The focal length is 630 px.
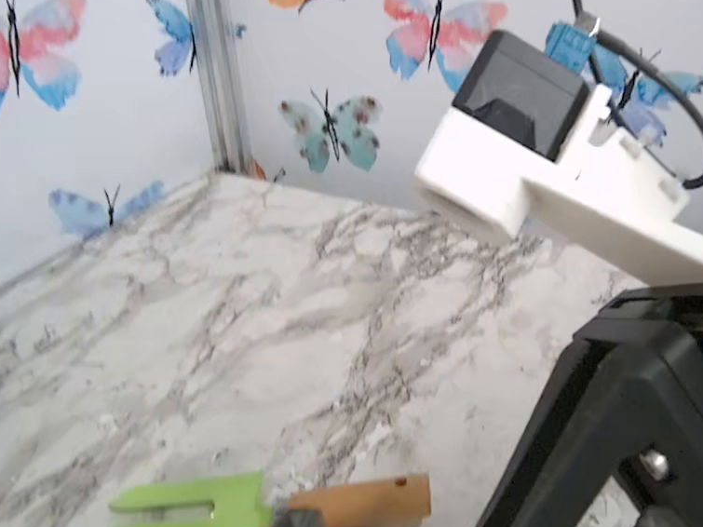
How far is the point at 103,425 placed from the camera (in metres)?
0.481

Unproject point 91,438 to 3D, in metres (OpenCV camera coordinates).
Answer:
(-0.164, 0.104, 0.473)

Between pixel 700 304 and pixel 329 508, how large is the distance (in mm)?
279

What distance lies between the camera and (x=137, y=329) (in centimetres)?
56.6

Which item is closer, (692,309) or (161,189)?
(692,309)

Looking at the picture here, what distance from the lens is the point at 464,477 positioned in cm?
40.6

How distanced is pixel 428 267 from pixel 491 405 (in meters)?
0.178

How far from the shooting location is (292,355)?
52.0cm

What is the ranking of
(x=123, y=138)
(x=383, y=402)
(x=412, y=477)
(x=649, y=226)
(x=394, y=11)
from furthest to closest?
(x=123, y=138), (x=394, y=11), (x=383, y=402), (x=412, y=477), (x=649, y=226)

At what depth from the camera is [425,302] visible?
0.561 metres

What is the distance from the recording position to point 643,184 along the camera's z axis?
0.147 metres

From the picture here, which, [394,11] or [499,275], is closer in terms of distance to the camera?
[499,275]

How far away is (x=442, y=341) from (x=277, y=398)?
132 mm

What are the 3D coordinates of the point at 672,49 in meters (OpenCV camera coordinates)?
(0.312, -0.193, 0.544)

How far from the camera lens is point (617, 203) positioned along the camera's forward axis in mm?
136

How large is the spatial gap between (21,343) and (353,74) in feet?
1.348

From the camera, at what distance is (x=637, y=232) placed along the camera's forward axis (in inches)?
5.30

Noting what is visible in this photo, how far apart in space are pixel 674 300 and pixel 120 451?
1.309ft

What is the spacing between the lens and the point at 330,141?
2.647ft

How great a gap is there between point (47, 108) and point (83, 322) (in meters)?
0.216

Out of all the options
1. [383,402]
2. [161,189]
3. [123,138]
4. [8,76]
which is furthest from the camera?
[161,189]

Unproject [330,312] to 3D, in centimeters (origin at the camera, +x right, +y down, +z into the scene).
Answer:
(-1.2, 3.7, 56.0)

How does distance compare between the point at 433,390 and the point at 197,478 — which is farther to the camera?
the point at 433,390
